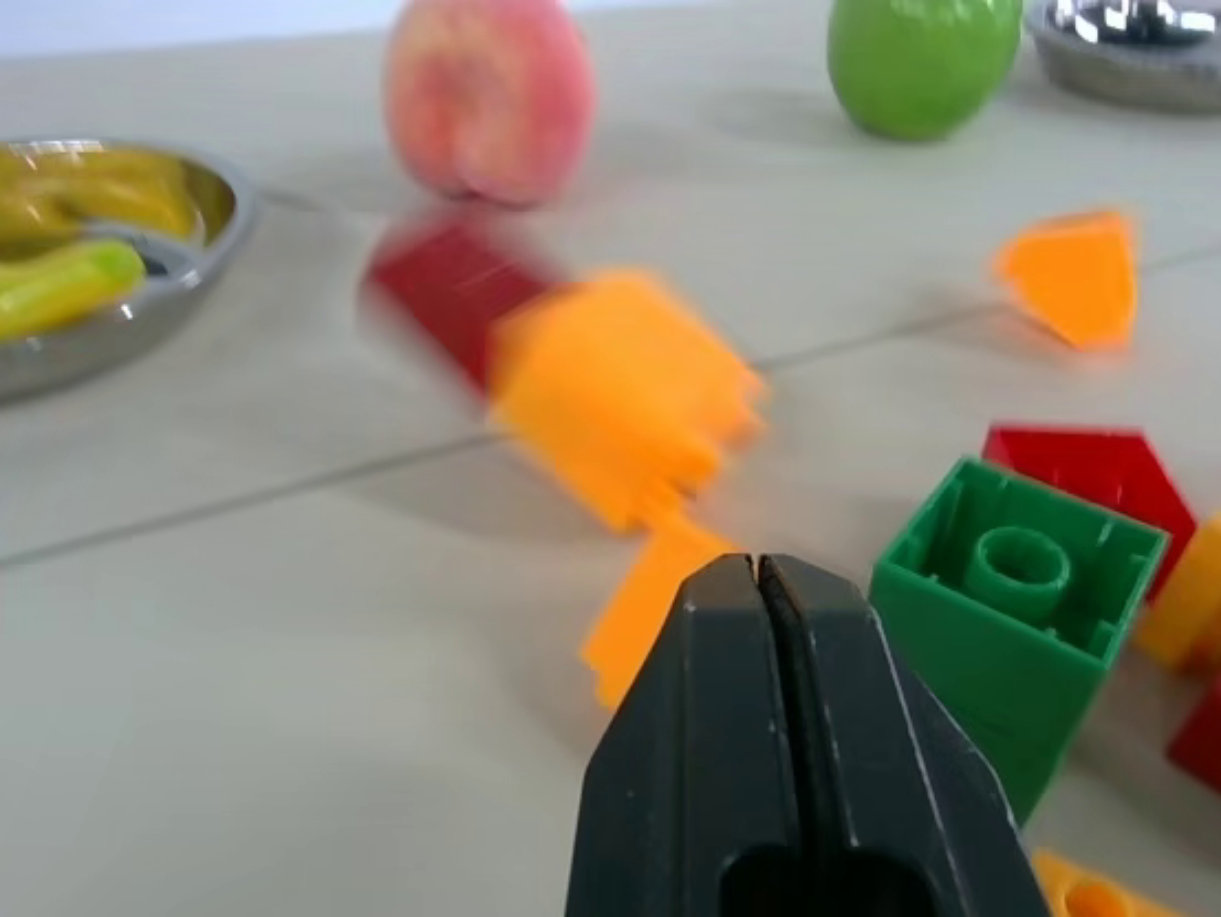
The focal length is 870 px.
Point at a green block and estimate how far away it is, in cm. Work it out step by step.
Pixel: (1008, 589)
Edge pixels: (877, 561), (1101, 680)
Span in the image = sqrt((1101 - 877)**2 + (680 - 561)**2) = 254 px
True span ~ 3.6 cm
Distance from the camera = focal length * true span / span in the image = 870 * 3.6 / 254 = 12.3 cm
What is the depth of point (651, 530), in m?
0.177
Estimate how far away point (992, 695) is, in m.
0.133
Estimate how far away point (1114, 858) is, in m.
0.136
